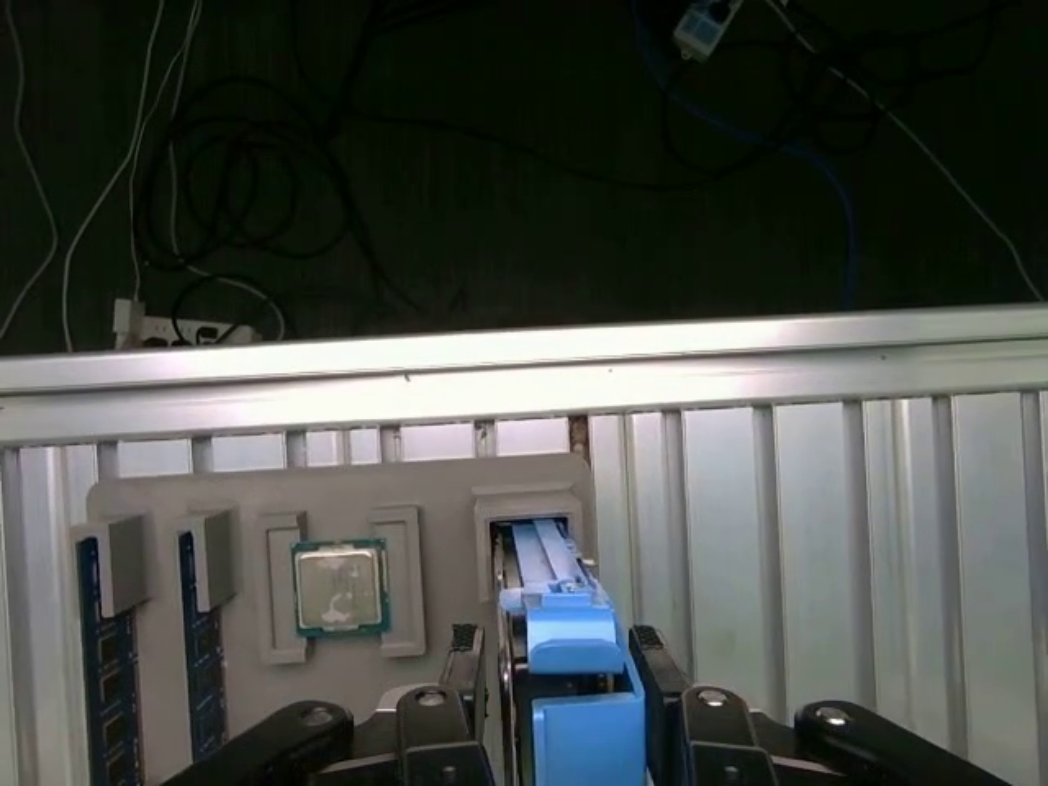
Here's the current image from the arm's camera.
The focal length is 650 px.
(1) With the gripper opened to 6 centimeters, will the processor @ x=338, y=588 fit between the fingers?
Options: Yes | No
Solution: Yes
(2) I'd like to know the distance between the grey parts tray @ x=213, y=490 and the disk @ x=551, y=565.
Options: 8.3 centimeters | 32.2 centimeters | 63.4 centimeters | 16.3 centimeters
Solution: 16.3 centimeters
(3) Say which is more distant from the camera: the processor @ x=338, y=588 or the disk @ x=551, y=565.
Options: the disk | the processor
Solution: the processor
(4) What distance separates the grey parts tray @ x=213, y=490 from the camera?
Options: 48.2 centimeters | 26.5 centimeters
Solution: 26.5 centimeters
